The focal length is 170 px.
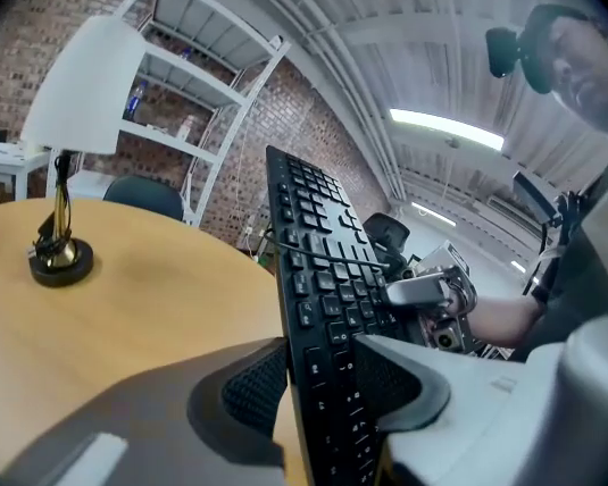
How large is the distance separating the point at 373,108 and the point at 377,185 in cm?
247.9

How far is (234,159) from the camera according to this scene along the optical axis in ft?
5.514

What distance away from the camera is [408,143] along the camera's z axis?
7.485ft

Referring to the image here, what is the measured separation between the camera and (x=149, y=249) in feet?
1.151

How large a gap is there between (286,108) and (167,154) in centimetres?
138.1

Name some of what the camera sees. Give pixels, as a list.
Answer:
- keyboard (322,273)

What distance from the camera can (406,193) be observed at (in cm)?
487.2

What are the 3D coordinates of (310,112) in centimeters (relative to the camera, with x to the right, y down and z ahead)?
(9.5, -170.3, 196.5)

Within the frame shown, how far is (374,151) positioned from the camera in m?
3.222

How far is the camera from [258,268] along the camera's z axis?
1.900 ft

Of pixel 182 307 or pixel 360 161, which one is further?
pixel 360 161

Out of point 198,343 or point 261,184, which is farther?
point 261,184

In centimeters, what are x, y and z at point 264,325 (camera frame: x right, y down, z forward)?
(-8.7, 18.1, 34.5)

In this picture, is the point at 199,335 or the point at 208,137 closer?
the point at 199,335

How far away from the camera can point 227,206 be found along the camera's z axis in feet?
6.221

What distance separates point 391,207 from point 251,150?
4914mm

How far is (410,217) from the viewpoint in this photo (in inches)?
200.09

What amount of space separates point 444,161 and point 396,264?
122.35 inches
